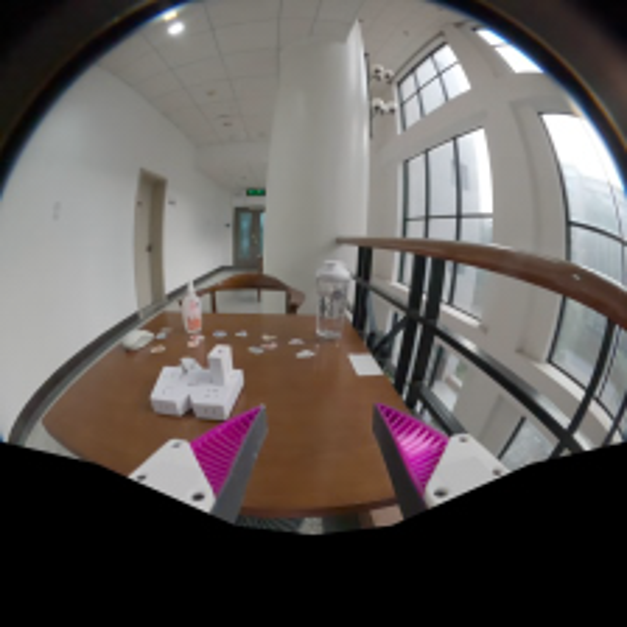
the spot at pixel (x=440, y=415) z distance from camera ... 494 mm
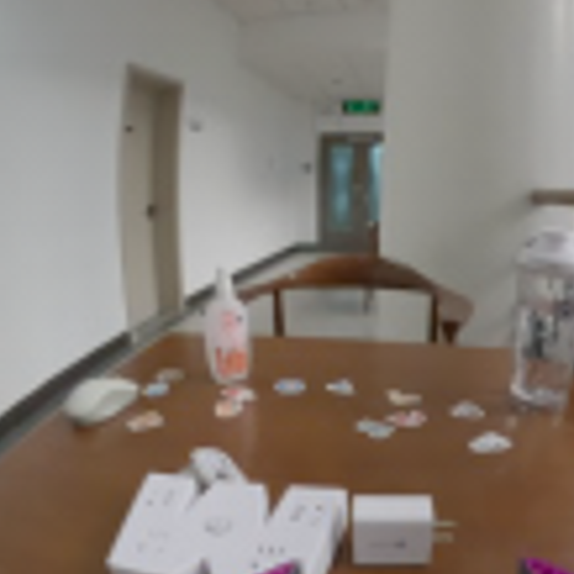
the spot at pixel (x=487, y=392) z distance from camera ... 514 mm
